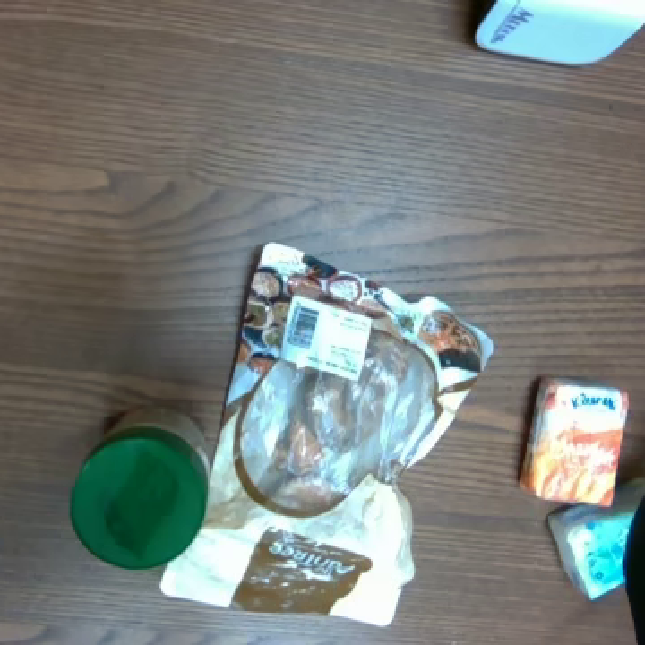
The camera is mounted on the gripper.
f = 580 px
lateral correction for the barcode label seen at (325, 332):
right
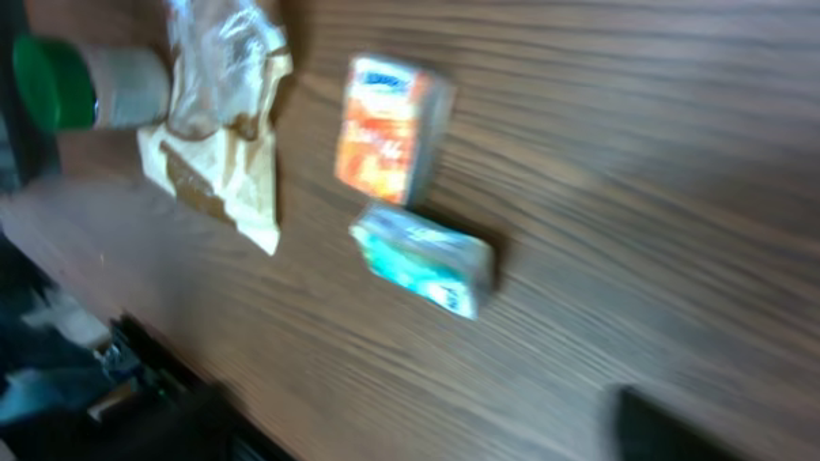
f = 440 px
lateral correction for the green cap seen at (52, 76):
left
